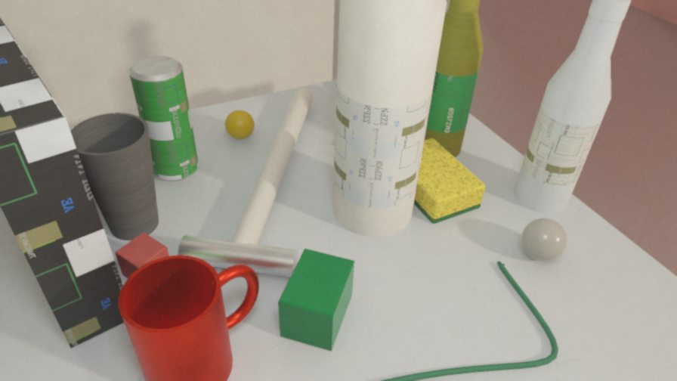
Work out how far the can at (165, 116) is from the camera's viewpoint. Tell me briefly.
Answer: The can at (165, 116) lies at roughly 21.8 inches from the camera.
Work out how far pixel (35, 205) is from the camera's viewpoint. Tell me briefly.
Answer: Pixel (35, 205) lies at roughly 13.9 inches from the camera.
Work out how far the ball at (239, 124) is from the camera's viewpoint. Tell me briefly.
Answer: The ball at (239, 124) lies at roughly 25.8 inches from the camera.
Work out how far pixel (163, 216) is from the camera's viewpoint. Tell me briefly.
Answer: Pixel (163, 216) lies at roughly 22.3 inches from the camera.
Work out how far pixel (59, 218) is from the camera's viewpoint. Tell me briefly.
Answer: Pixel (59, 218) lies at roughly 14.5 inches from the camera.
